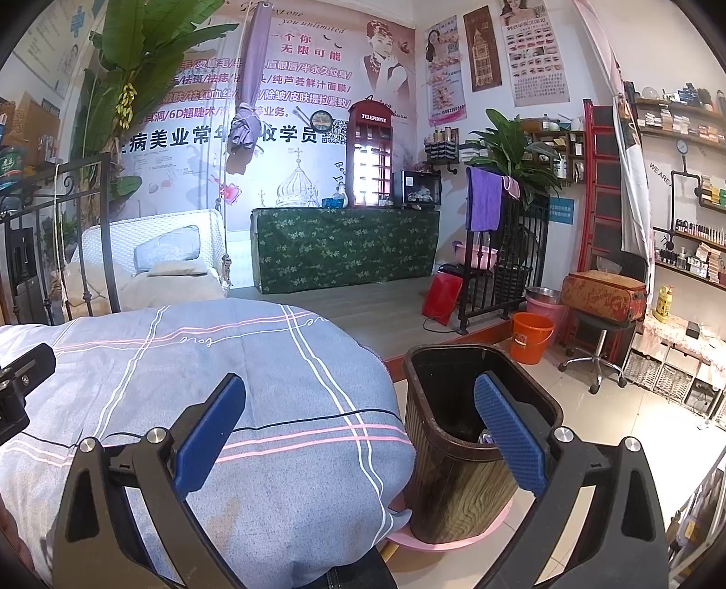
- How far off is the orange bucket at (531, 336) from whoever took this picture, in metres? Round it.
= 1.5
- Checking: how far is the dark brown trash bin at (453, 464) from my camera right now, in metres? Round it.
= 0.3
- Which object has the greater depth, the spot at pixel (346, 520) or the spot at pixel (225, 180)?
= spot at pixel (225, 180)
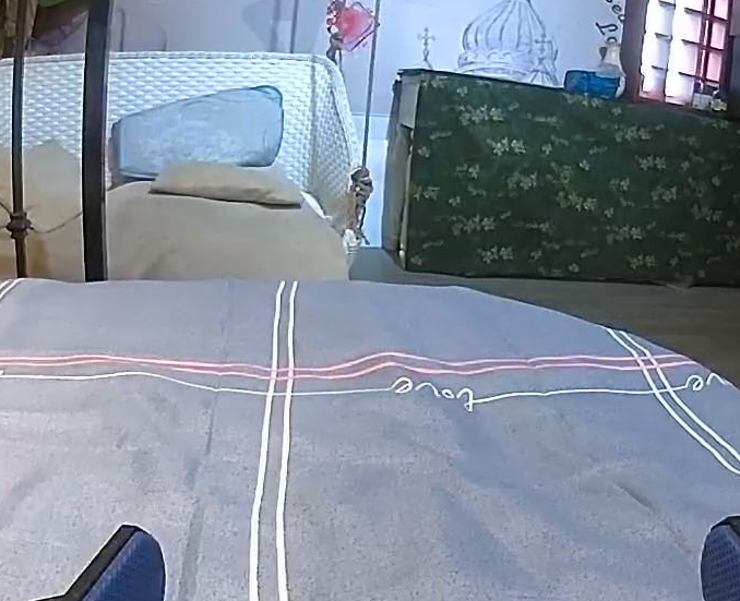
- How far off is the black metal headboard at (98, 87) from whoever took this picture, in metres? Round it.
= 0.8
- Checking: how far is the spot at pixel (151, 223) from my camera right now, in metres? Round it.
= 1.4
- Which object has the greater depth, the spot at pixel (124, 41) or the grey-blue bed sheet at (432, 435)?
= spot at pixel (124, 41)
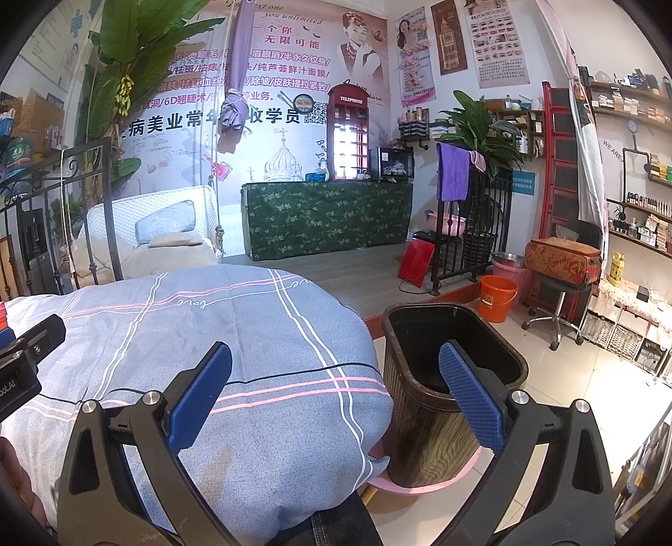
- How far off is the trash bin at (424, 424) from whoever took this picture, in metres? Round it.
= 0.3
- Checking: how far is the spot at pixel (202, 140) from my camera right now, in metres? Round it.
= 2.1
- Which object has the greater depth, the spot at pixel (428, 62) or the spot at pixel (134, 310)?
= spot at pixel (428, 62)
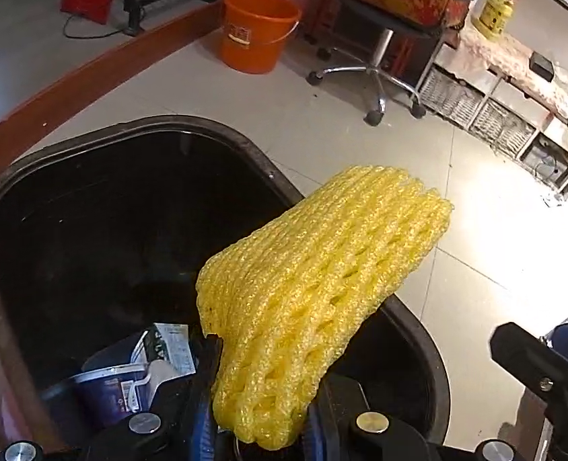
- How far off is the purple-and-white cup at (111, 388) from whoever took this picture, in metres? Round it.
= 0.4
- Checking: how far is the spot at pixel (24, 18) from my camera right now, in metres? Round it.
= 1.2
- Which object has the greater depth, the spot at pixel (198, 447) or the spot at pixel (536, 66)?
= spot at pixel (536, 66)
